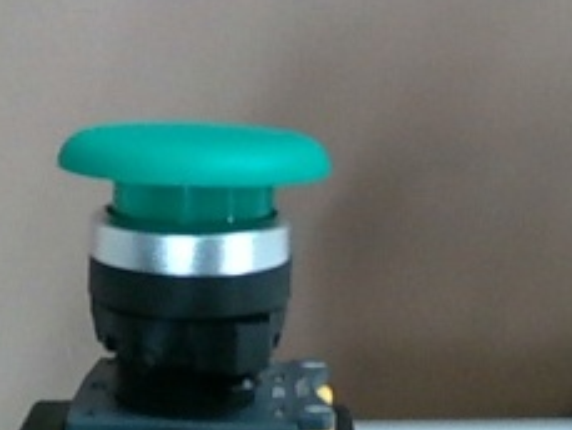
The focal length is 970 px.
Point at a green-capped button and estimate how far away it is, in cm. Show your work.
Location: (183, 176)
Endpoints: (103, 177), (320, 177)
Span in pixels = 320 - 103 = 217 px
Actual span: about 3.2 cm
Distance from the camera = focal length * actual span / span in pixels = 970 * 3.2 / 217 = 14.3 cm
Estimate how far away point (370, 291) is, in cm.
38.4
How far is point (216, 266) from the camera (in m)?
0.134
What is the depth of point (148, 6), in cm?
35.6
